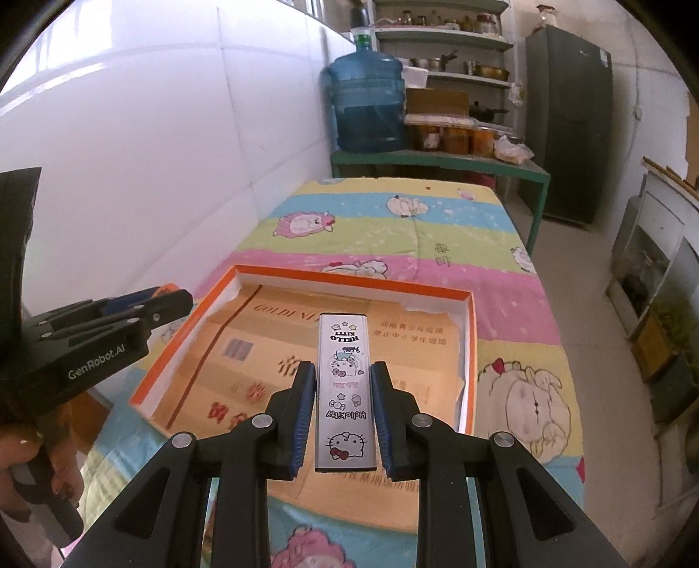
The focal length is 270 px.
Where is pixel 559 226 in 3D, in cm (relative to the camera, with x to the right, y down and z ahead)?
(153.3, -51.3, 141.9)

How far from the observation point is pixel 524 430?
0.17 meters

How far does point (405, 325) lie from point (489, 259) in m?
0.19

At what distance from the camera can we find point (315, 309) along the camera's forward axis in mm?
307

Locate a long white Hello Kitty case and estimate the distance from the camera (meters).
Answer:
(345, 389), 0.114 meters

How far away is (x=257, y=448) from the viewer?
6.3cm

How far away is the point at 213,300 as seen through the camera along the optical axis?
0.31 metres

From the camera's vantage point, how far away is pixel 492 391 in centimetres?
21.0

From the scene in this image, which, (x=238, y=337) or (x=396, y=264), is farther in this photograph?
(x=396, y=264)

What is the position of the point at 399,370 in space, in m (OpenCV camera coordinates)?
(0.050, 0.064, 0.233)

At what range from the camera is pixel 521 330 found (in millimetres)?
254

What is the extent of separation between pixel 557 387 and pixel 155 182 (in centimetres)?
53.2

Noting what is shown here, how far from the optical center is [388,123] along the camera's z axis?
80.3 centimetres

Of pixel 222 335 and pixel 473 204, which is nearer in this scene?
pixel 222 335

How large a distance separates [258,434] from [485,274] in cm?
34.7

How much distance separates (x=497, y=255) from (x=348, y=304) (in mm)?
244

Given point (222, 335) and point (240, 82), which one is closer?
point (222, 335)

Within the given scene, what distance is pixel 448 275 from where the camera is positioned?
0.34 m
